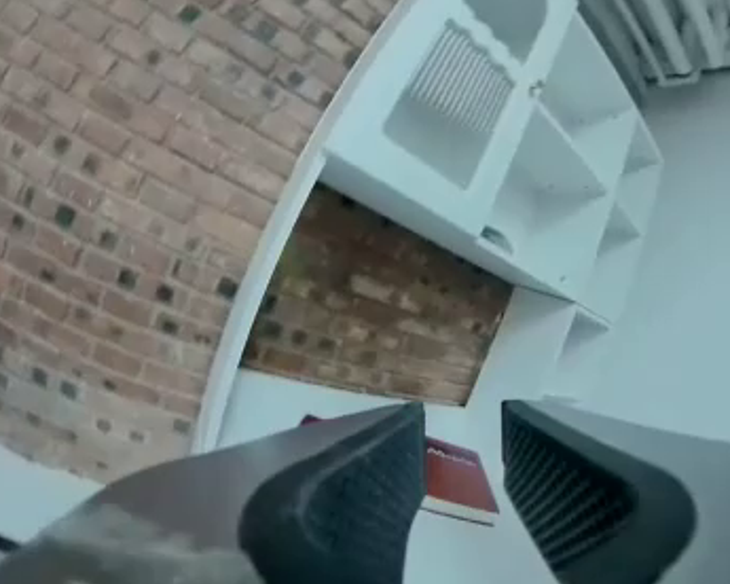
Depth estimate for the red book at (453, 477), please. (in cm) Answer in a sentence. Its depth is about 63.2 cm.
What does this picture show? A gripper's two dark fingers point toward a red book on a white surface, with a white shelving unit and a brick wall behind.
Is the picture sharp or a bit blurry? It is a bit soft and blurry, with a hazy look.
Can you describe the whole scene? The view is tilted and curved by a wide-angle lens, with two dark ridged gripper fingers at the bottom. Between and behind them, a red book lies on a white surface next to a white unit with open shelves and a cabinet door. A brick wall with scattered dark bricks fills the left side and shows through an opening in the unit.
